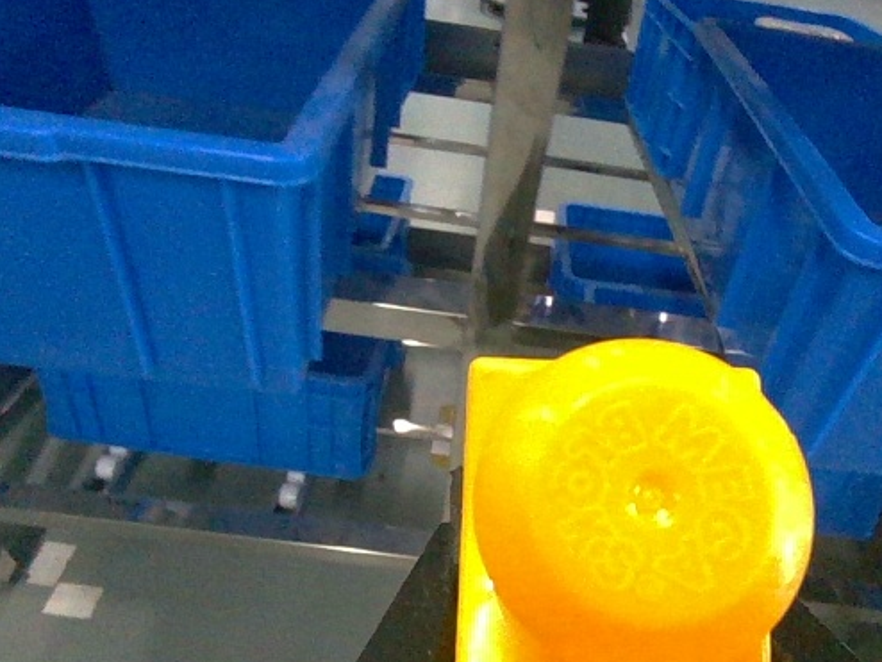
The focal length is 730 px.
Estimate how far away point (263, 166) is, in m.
0.344
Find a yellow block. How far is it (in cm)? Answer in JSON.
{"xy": [632, 516], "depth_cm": 6.5}
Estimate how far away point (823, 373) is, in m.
0.421
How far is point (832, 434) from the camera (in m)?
0.450
